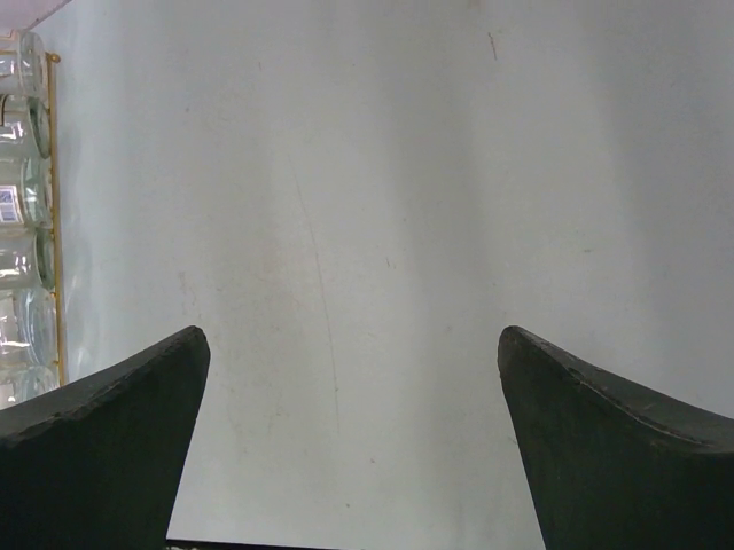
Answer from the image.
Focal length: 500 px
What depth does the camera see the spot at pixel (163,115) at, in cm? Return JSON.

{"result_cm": 56.1}

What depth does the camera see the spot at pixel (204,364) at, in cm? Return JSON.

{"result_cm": 14.9}

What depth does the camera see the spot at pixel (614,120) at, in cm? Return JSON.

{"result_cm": 35.0}

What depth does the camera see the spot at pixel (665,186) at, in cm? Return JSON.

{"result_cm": 33.2}

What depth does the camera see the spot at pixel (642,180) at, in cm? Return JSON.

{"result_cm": 33.8}

